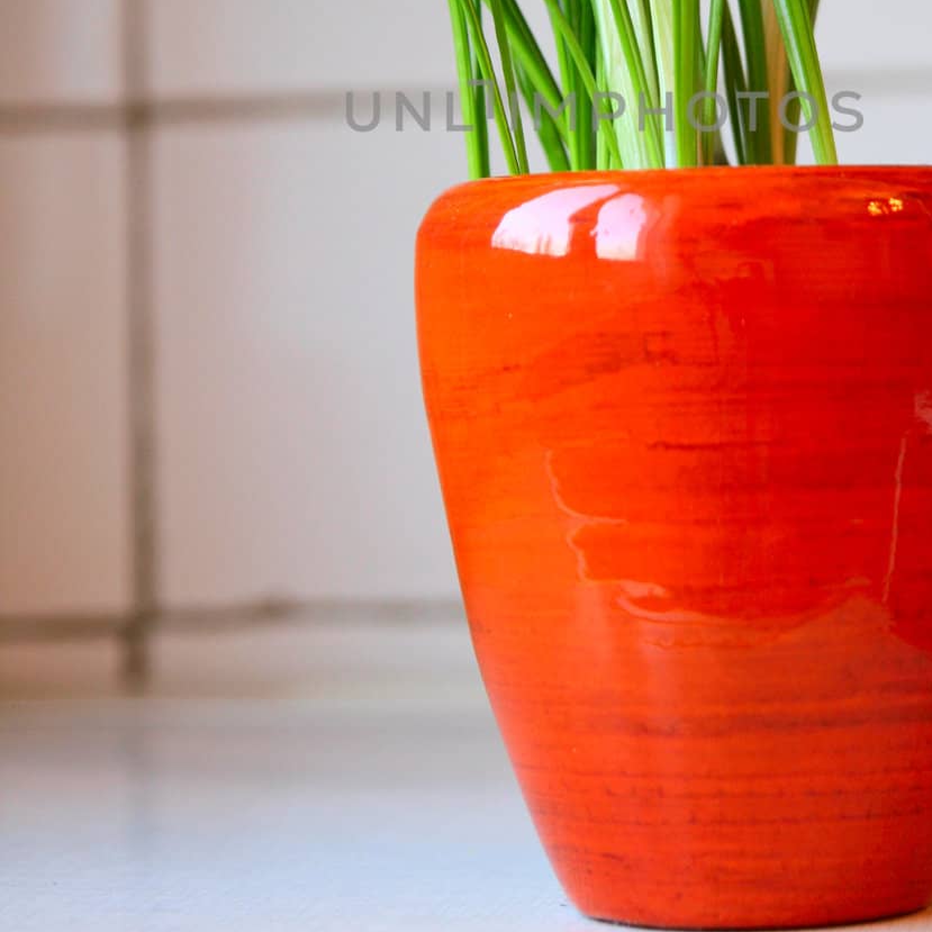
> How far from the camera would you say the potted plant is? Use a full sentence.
Seen from the camera, the potted plant lies at a depth of 0.472 m.
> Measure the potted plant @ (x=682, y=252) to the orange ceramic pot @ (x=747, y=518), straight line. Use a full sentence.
Taking depth into account, the potted plant @ (x=682, y=252) and the orange ceramic pot @ (x=747, y=518) are 0.042 m apart.
